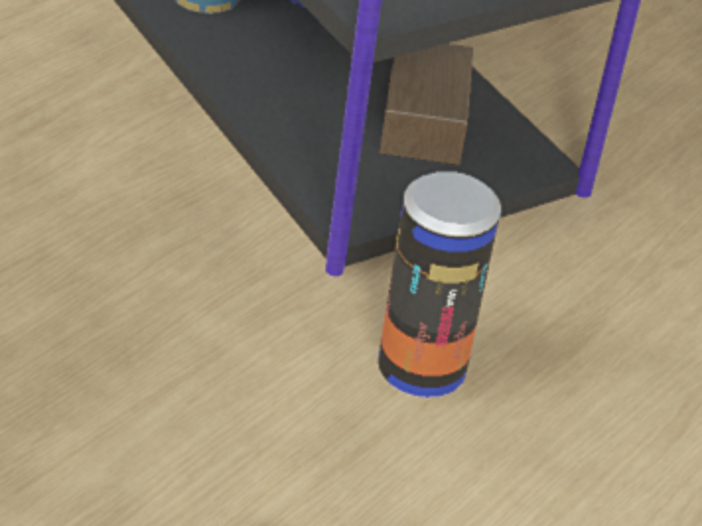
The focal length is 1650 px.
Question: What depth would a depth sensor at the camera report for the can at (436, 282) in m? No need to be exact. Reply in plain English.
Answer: It's about 0.91 m away.

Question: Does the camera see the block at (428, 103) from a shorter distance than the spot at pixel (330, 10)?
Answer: no

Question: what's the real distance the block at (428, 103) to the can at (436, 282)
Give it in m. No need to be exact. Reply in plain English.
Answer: 0.23 m or so.

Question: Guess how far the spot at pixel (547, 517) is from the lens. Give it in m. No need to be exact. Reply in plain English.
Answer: It's 0.92 m away.

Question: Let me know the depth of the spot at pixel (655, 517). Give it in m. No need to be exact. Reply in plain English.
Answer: Around 0.93 m.

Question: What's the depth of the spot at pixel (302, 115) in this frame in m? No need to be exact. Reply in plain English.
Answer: That's 1.14 m.

